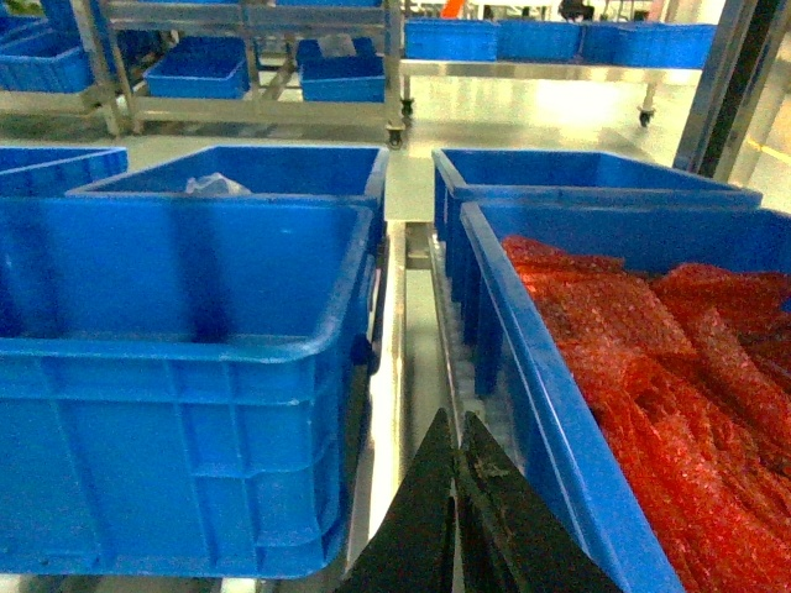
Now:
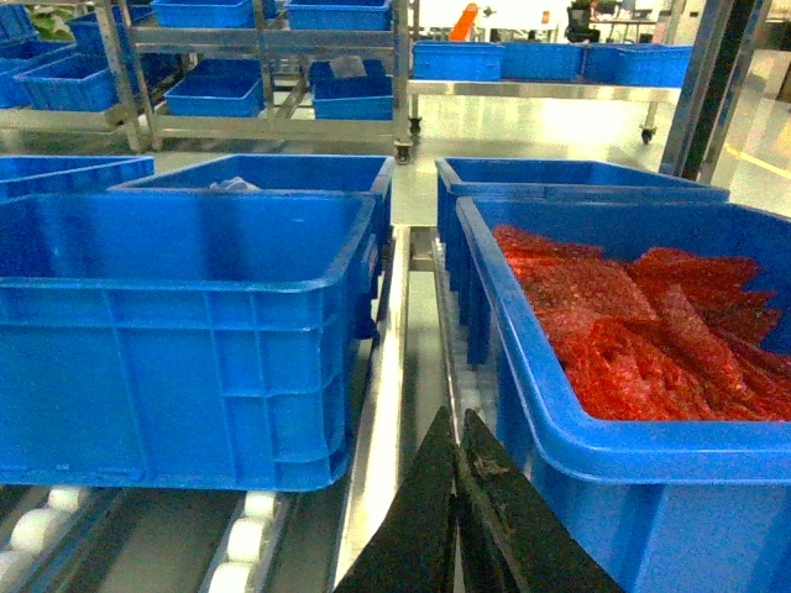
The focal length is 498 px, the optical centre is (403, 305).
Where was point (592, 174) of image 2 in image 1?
[602, 170]
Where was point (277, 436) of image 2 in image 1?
[260, 517]
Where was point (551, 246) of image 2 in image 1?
[567, 259]
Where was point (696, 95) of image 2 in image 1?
[719, 79]
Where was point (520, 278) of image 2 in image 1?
[536, 300]
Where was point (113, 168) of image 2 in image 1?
[80, 162]
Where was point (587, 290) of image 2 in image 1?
[612, 315]
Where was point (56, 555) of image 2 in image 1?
out of view
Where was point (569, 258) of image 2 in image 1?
[588, 274]
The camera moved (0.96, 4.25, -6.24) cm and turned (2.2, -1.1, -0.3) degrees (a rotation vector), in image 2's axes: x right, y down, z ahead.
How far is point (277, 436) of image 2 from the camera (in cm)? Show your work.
Match in image 1: (260, 517)
Lens distortion: small
Without the rotation = (260, 517) rotated by (-2.2, 1.1, 0.3) degrees = (267, 538)
Parallax in y = 538 - 436 = 102 px
Pixels from centre = 538 - 305 = 233 px
Depth = (focal length * move down - pixels from centre * move ahead) / parallax = (498 * 4.25 - 233 * (-6.24)) / 102 = (2116.5 - (-1453.92)) / 102 = 3570.42 / 102 = 35.0 cm
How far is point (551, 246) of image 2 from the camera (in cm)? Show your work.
Match in image 1: (567, 259)
Lens distortion: small
Without the rotation = (567, 259) rotated by (-2.2, 1.1, 0.3) degrees = (577, 279)
Parallax in y = 279 - 246 = 33 px
Pixels from centre = 279 - 305 = -26 px
Depth = (focal length * move down - pixels from centre * move ahead) / parallax = (498 * 4.25 - (-26) * (-6.24)) / 33 = (2116.5 - 162.24) / 33 = 1954.26 / 33 = 59.2 cm
